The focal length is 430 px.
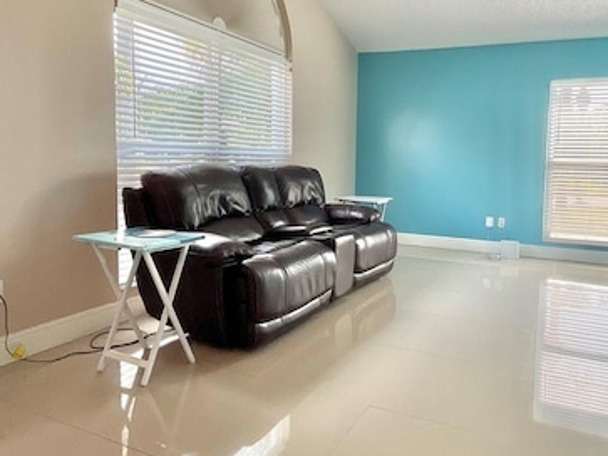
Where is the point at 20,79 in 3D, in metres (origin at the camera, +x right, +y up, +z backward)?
(-1.33, 0.74, -2.37)

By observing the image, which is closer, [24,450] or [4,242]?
[24,450]

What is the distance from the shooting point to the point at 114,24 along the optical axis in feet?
9.13

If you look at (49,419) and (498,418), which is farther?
(49,419)

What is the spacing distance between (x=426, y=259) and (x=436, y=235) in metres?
0.71

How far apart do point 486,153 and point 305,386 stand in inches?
141

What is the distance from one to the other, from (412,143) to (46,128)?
3.70 meters

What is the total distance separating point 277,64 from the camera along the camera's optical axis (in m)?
4.04

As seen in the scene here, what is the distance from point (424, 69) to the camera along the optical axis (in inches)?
189

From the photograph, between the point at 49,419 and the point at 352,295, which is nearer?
the point at 49,419

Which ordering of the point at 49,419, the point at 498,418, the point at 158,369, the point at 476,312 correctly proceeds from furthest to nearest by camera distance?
the point at 476,312, the point at 158,369, the point at 49,419, the point at 498,418

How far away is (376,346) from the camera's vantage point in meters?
2.39

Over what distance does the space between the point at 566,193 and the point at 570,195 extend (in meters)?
0.04

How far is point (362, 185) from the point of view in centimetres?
549

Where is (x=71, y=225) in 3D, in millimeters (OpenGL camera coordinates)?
(-1232, 38, -2697)

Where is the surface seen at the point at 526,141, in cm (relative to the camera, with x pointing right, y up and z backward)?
(247, 96, -425)

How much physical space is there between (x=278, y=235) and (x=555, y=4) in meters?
3.24

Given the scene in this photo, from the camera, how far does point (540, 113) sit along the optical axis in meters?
4.13

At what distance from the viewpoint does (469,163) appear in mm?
4640

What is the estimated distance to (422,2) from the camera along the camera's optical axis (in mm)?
3891

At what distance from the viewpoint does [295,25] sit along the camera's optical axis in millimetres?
4074

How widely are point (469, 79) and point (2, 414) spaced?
15.2 ft

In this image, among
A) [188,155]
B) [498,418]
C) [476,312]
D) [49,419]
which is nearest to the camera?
[498,418]
